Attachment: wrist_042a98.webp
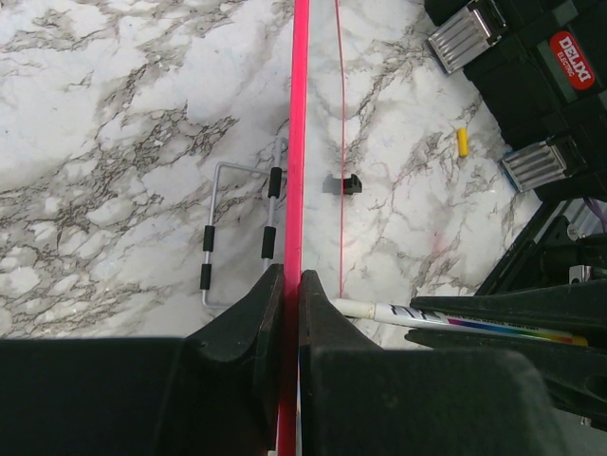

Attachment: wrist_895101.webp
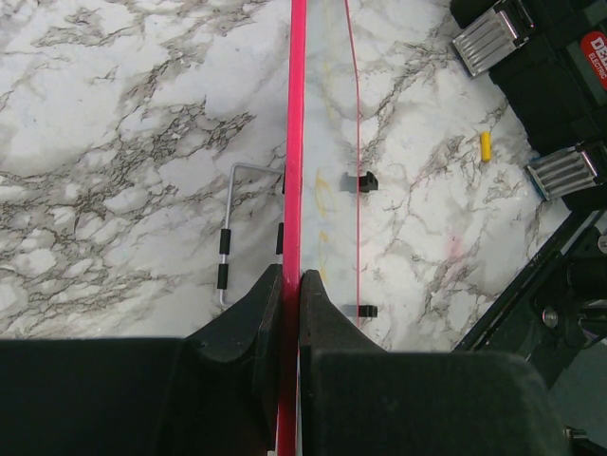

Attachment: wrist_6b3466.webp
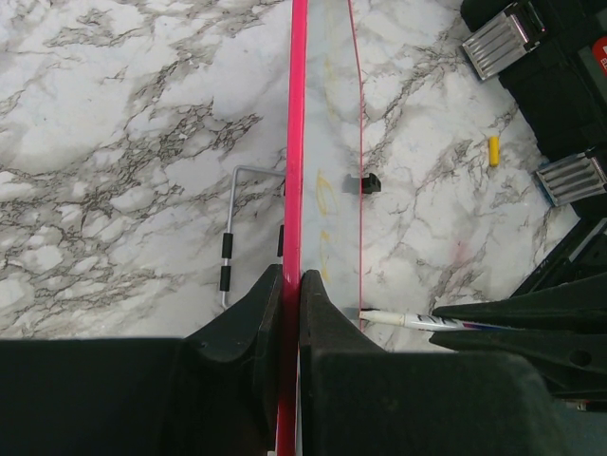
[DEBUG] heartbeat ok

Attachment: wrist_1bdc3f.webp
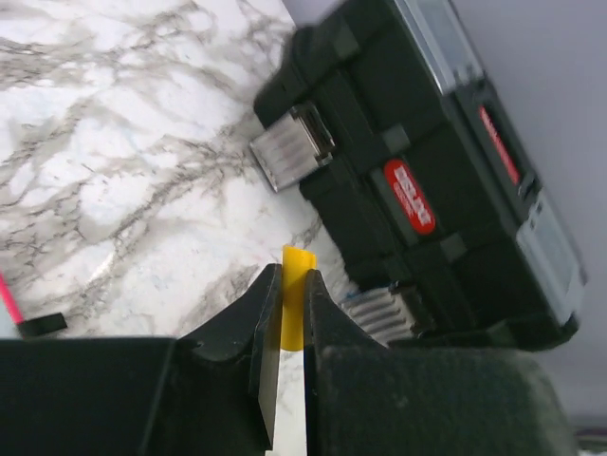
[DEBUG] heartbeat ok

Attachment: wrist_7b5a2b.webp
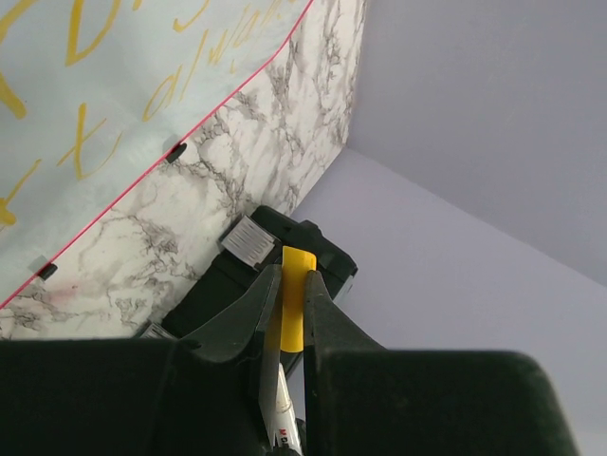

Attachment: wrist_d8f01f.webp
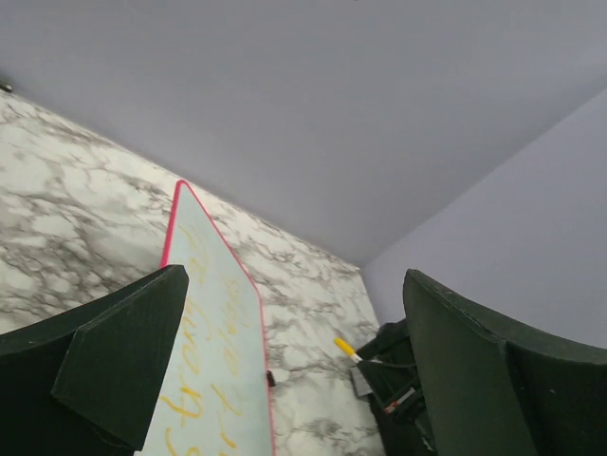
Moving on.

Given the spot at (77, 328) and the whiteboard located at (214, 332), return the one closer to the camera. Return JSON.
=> {"result": "spot at (77, 328)"}
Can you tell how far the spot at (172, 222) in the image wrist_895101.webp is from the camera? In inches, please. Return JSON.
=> {"result_in": 14.7}
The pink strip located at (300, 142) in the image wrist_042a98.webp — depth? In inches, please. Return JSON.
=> {"result_in": 5.4}
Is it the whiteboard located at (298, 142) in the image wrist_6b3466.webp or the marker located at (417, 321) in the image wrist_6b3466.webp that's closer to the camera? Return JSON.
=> {"result": "whiteboard"}
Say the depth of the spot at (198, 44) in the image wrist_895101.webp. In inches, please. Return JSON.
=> {"result_in": 16.2}
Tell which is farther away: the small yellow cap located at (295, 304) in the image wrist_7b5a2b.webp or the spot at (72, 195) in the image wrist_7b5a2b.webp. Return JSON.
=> {"result": "spot at (72, 195) in the image wrist_7b5a2b.webp"}
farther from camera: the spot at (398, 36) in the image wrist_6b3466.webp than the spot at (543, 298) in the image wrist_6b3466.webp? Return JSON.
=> {"result": true}
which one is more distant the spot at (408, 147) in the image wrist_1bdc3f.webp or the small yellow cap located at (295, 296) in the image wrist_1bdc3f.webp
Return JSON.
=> {"result": "spot at (408, 147) in the image wrist_1bdc3f.webp"}
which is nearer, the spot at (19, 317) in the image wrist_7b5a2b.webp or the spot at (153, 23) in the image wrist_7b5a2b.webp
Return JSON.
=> {"result": "spot at (153, 23) in the image wrist_7b5a2b.webp"}
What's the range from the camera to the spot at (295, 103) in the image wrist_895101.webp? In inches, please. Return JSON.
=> {"result_in": 5.5}
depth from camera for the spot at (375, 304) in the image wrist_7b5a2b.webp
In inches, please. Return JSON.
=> {"result_in": 32.5}
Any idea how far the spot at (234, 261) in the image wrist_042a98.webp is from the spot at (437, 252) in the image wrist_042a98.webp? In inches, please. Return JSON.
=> {"result_in": 11.2}
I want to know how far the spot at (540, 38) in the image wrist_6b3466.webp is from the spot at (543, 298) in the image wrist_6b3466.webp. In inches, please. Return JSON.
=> {"result_in": 16.6}
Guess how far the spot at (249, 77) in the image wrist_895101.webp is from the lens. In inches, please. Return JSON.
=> {"result_in": 16.8}
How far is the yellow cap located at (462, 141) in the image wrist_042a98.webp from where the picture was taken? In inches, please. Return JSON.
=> {"result_in": 21.8}
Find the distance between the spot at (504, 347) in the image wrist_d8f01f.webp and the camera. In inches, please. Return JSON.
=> {"result_in": 3.0}
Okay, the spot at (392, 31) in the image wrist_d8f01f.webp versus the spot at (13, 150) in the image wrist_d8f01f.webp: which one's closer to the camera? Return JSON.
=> {"result": "spot at (13, 150) in the image wrist_d8f01f.webp"}
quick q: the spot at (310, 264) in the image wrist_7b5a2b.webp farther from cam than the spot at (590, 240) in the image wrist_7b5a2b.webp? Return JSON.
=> {"result": false}
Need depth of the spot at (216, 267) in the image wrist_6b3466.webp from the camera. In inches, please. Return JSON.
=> {"result_in": 15.1}
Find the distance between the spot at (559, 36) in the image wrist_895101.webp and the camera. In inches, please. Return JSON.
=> {"result_in": 17.9}
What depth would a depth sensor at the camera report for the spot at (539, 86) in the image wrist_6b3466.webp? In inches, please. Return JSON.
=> {"result_in": 20.4}
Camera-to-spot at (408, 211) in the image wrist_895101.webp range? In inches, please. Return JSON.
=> {"result_in": 18.9}
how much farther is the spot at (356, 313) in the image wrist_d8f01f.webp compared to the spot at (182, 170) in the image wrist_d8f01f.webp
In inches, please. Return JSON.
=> {"result_in": 8.1}
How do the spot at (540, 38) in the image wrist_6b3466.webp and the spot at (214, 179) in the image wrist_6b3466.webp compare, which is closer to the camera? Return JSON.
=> {"result": "spot at (214, 179) in the image wrist_6b3466.webp"}
